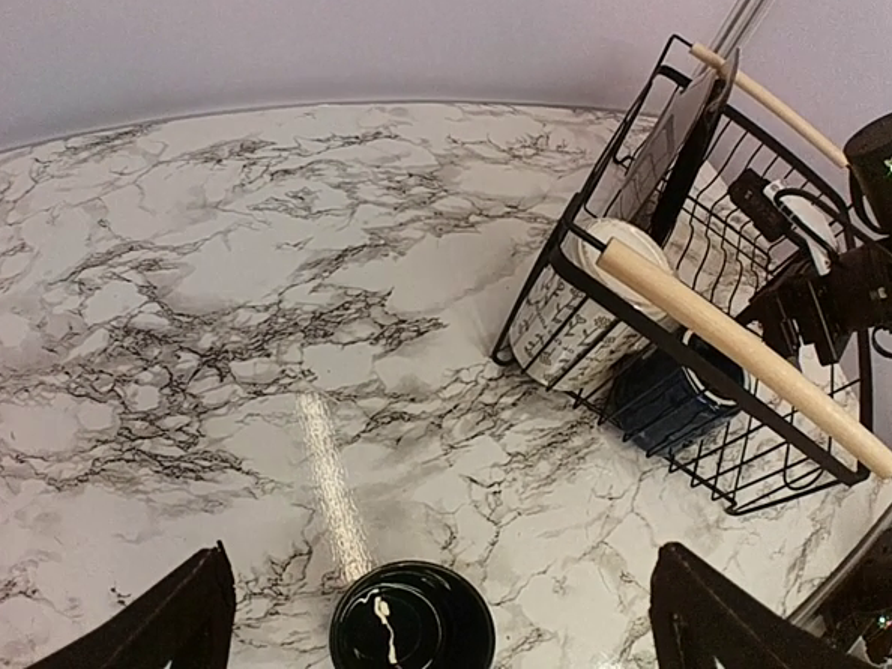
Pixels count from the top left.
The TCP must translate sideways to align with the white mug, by eight centimetres to the right.
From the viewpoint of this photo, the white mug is thirty-four centimetres away.
